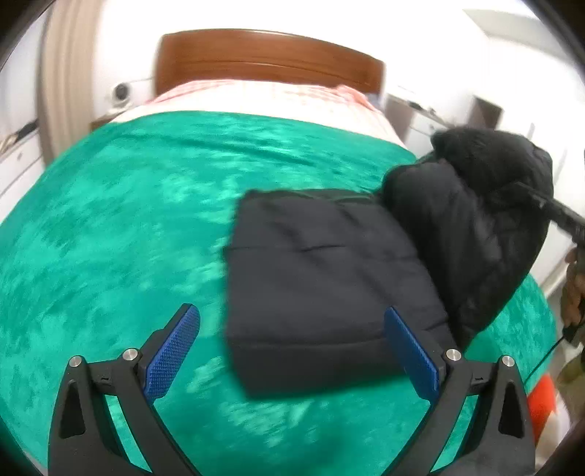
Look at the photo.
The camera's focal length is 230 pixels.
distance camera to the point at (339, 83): 1558 mm.
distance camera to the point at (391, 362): 195 mm.
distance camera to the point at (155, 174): 407 mm.
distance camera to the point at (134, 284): 227 mm.
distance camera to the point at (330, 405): 182 mm.
